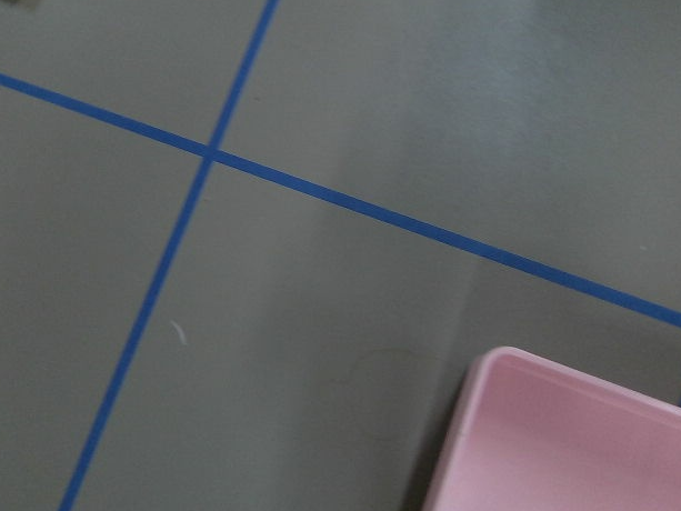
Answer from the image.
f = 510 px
Q: whether the point at (564,499) is farther from the viewer than the point at (48,234)
A: no
Q: Please report the distance between the lens and the point at (172,238).
A: roughly 43.4 cm
Q: How far off is the point at (360,329) from whoever took this picture?
A: roughly 40.2 cm
Q: If I'm looking through this camera, how far away is the point at (393,28)?
A: roughly 43.1 cm
Q: Next, the distance between the point at (360,329) and the point at (48,234).
A: roughly 28.8 cm
Q: From where this photo was taken, how far away is the point at (300,472)?
A: roughly 39.4 cm
